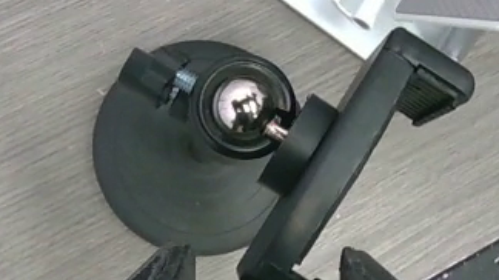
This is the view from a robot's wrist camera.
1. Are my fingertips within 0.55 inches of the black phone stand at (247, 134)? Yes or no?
no
